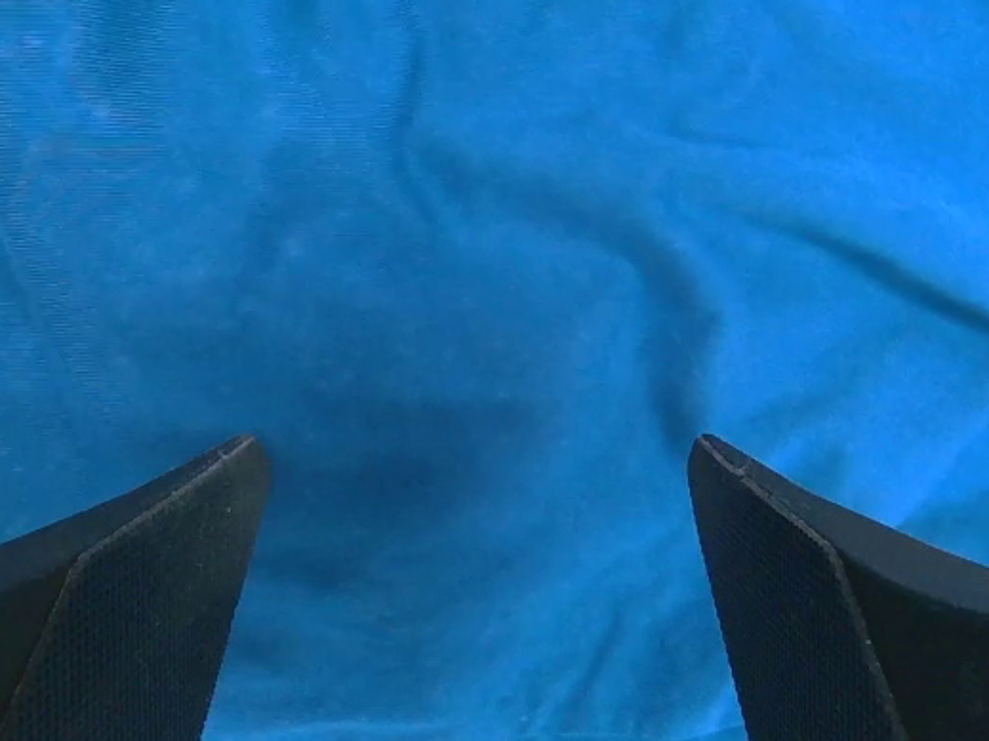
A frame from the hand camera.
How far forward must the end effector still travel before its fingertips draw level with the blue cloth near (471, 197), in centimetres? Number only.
6.8

